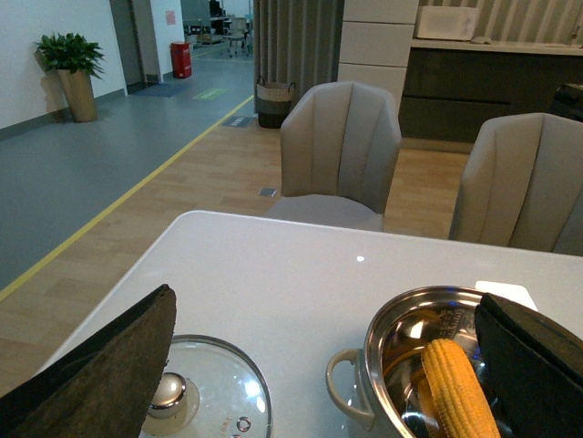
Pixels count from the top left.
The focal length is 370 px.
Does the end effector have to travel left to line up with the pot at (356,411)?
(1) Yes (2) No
(2)
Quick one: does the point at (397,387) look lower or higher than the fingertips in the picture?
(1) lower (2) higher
(1)
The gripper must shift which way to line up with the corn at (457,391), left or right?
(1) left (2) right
(2)
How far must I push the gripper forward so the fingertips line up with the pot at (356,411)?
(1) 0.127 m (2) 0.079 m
(1)
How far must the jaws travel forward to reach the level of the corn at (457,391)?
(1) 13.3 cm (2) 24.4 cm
(1)
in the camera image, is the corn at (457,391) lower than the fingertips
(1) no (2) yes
(2)
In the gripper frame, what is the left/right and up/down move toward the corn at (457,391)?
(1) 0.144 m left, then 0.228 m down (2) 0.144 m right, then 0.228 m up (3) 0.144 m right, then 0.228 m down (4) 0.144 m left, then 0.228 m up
(3)
